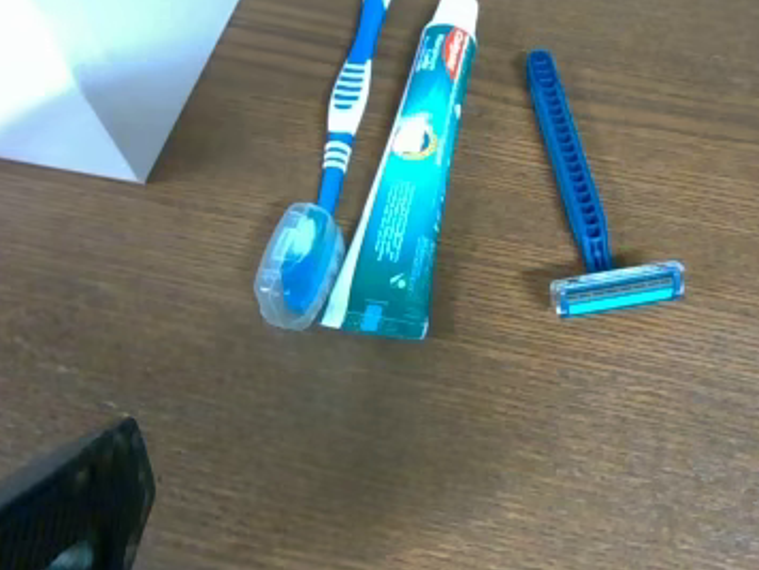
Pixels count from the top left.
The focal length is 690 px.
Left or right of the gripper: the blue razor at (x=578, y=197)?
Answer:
right
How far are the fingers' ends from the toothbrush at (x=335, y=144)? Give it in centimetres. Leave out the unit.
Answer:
17.6
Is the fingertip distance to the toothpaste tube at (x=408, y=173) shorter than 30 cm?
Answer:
yes
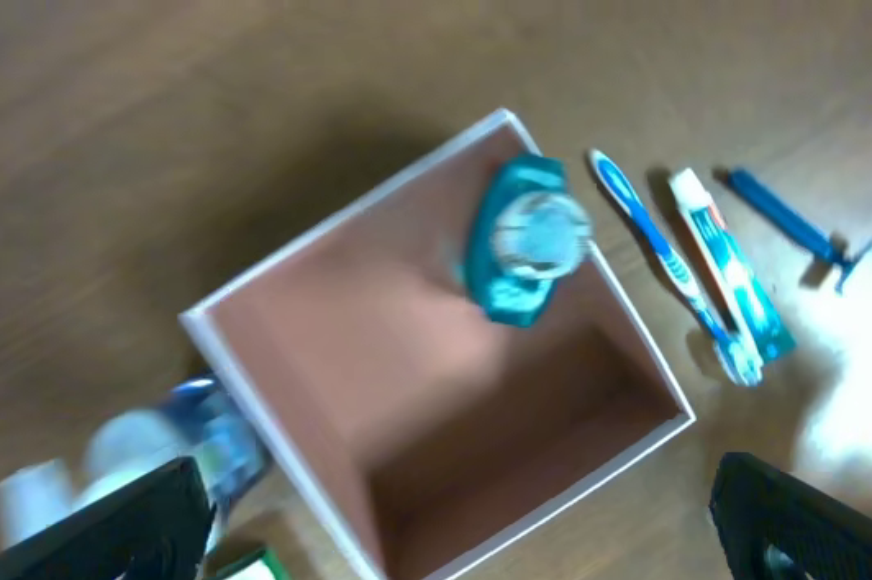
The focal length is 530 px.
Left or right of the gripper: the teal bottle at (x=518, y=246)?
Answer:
right
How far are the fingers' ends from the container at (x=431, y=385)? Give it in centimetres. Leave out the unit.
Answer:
27.1
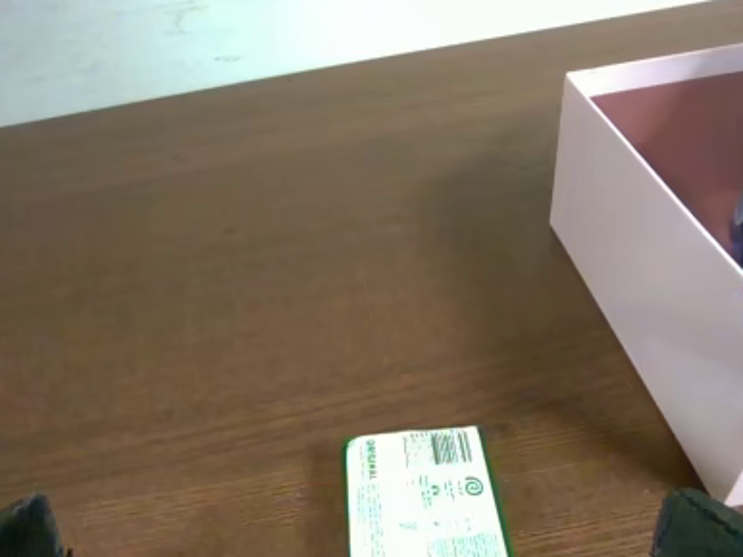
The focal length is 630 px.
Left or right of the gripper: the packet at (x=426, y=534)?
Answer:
right
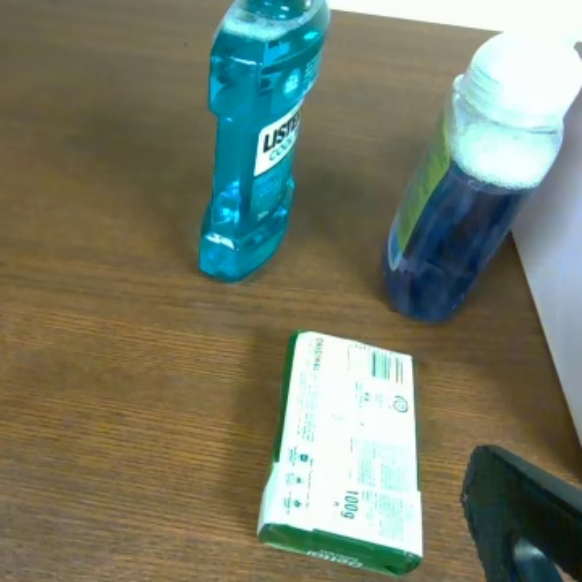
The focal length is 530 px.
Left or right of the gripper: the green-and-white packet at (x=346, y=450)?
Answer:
right
